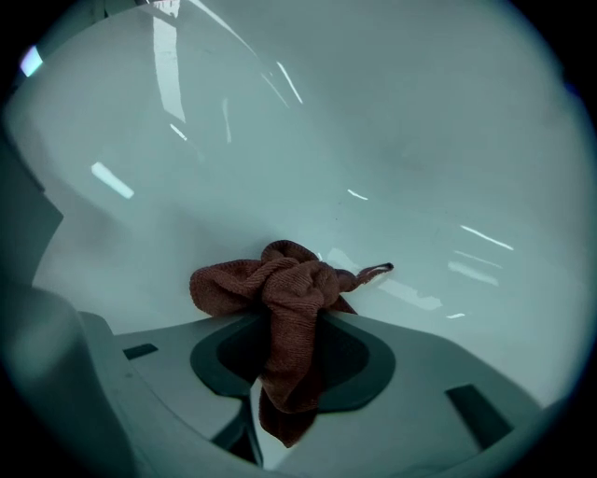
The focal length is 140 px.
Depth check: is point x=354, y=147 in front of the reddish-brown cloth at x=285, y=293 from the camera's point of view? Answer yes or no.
No.
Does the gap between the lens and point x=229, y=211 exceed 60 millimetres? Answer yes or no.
Yes.
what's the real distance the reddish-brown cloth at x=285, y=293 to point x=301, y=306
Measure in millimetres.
About 13 millimetres.
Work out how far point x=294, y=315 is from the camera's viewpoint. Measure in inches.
About 3.2 inches.
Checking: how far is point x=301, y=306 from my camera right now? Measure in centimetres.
About 8.3 centimetres.
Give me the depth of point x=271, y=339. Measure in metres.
About 0.085 metres.
